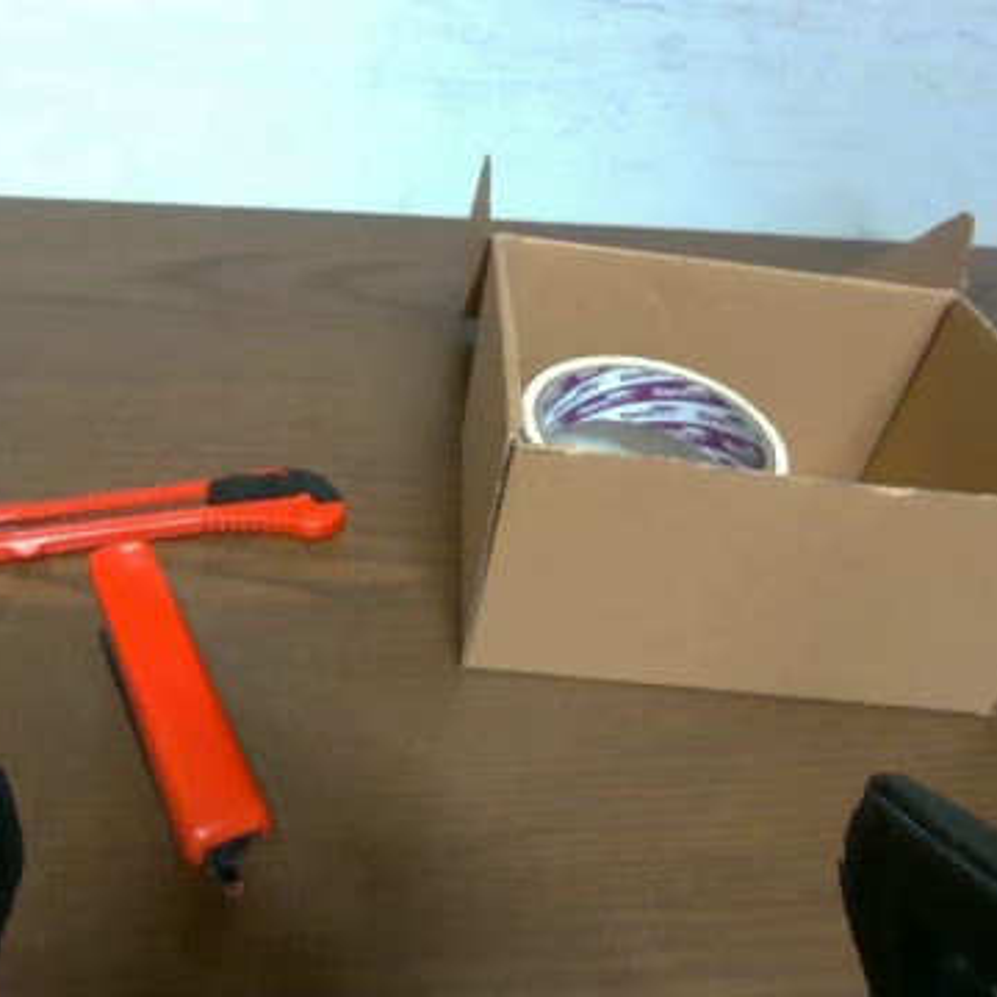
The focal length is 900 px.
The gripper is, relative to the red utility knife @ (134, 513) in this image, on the right.
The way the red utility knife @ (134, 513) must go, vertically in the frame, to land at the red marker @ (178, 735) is down.
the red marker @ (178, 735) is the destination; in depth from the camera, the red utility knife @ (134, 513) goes closer
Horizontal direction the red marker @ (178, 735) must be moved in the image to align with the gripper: right.
